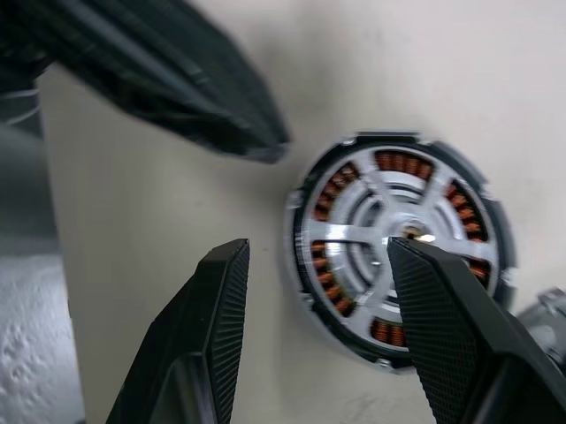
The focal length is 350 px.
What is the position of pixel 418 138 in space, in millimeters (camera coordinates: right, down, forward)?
(52, -27, 130)

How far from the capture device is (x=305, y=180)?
0.408 feet

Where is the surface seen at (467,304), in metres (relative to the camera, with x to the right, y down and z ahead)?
(0.035, 0.017, 0.064)

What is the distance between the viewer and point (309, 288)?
0.375ft

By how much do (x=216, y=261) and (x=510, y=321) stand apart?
0.193 ft

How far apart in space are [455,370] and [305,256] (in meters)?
0.06

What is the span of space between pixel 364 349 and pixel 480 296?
52 mm

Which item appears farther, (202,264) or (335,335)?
(335,335)

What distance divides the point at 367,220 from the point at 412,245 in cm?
3.3

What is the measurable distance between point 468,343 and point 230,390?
1.85 inches

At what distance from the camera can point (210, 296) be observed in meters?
0.07

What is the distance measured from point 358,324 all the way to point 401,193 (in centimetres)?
4.9

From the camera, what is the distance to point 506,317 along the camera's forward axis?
0.06 m

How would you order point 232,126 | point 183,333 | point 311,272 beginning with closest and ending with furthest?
point 183,333 < point 232,126 < point 311,272

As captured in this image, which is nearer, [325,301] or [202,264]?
[202,264]

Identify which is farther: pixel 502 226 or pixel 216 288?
pixel 502 226

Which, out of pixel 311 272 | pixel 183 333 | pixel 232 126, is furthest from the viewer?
pixel 311 272

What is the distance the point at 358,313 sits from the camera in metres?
0.11

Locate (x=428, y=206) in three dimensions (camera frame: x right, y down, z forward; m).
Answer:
(0.054, -0.002, 0.126)

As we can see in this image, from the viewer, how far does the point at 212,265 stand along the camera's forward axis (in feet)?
0.25

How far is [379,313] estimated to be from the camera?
113mm

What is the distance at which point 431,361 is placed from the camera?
0.244 ft

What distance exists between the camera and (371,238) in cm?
12.1
